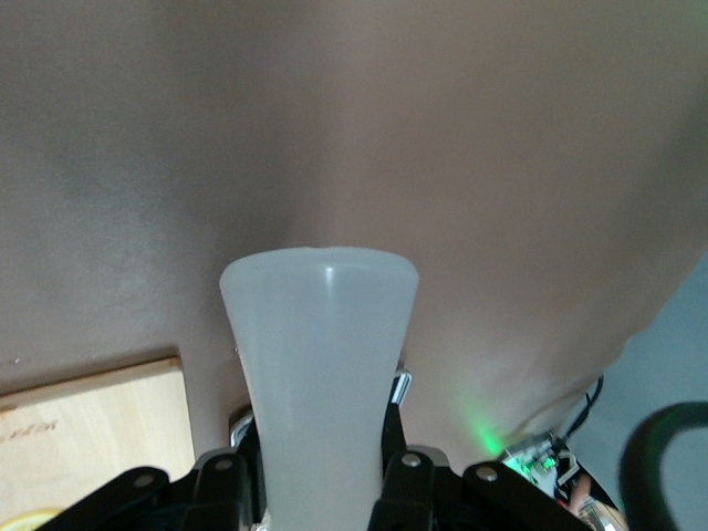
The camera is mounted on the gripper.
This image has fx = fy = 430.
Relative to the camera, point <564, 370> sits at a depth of 79.2 centimetres.
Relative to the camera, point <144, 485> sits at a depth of 10.5 centimetres.
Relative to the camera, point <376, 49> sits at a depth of 25.0 centimetres.
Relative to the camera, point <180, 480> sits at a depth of 11.7 centimetres.
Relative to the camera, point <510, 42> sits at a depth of 28.8 centimetres.
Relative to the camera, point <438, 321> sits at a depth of 47.9 centimetres.
